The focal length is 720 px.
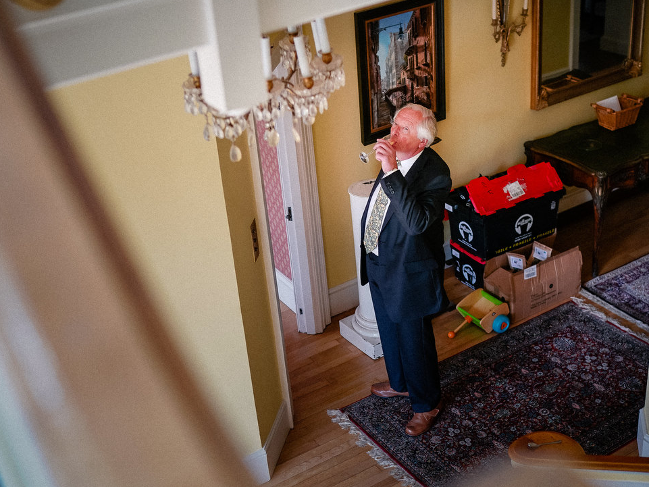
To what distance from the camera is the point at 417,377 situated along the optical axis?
357 centimetres

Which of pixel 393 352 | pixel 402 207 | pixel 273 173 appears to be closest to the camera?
pixel 402 207

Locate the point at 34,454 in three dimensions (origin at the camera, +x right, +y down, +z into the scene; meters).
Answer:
(-0.09, 0.06, 0.22)

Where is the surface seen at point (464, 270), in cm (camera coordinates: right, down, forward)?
(92, 18, 484)

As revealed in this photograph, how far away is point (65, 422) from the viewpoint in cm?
21

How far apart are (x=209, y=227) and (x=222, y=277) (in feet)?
0.73

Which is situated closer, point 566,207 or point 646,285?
point 646,285

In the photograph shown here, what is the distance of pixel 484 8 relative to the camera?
452 cm

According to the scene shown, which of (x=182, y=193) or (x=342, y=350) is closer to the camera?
(x=182, y=193)

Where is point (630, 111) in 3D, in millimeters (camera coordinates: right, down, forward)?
(2139, -922, 5162)

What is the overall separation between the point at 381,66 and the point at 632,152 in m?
1.86

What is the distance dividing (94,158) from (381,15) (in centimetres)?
223

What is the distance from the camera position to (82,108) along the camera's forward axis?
7.62 feet

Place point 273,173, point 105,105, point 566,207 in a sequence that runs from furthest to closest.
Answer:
point 566,207 → point 273,173 → point 105,105

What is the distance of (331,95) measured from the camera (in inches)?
162

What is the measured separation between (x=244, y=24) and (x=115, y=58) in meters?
0.12

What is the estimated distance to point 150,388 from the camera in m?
0.22

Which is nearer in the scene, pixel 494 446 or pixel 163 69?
pixel 163 69

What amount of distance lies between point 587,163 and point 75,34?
4.70m

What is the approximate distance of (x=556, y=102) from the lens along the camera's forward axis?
514 centimetres

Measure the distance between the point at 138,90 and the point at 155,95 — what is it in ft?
0.21

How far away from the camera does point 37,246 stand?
8.0 inches

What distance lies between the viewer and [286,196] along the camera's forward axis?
13.8ft
